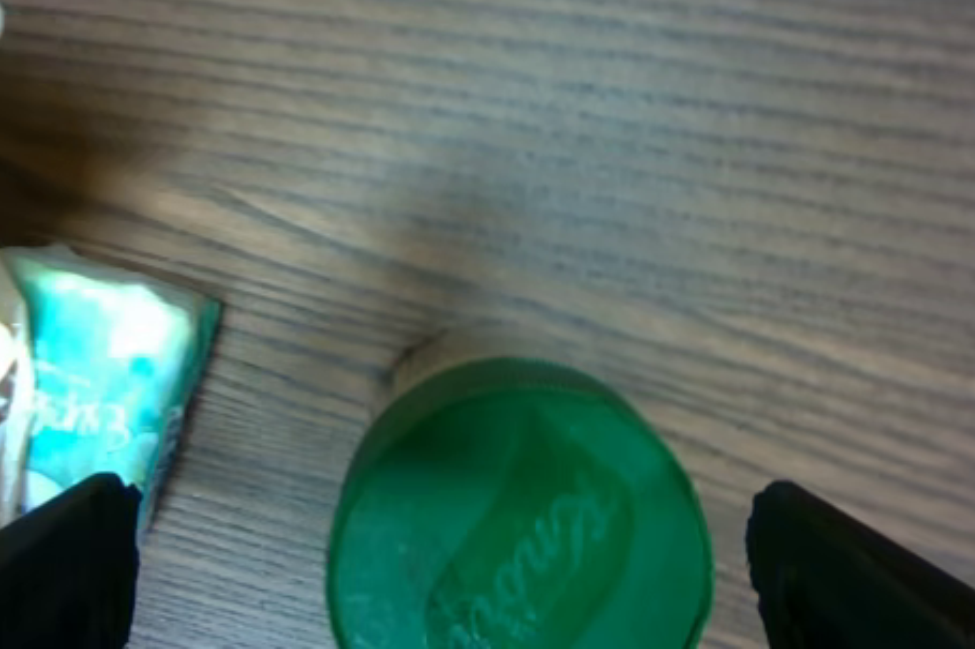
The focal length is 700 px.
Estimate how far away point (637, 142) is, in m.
0.20
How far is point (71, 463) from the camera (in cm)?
16.8
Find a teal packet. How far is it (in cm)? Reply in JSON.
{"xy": [121, 326], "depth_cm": 16.8}
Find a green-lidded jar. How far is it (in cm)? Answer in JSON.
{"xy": [521, 540], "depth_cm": 10.9}
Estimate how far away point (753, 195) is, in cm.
20.1
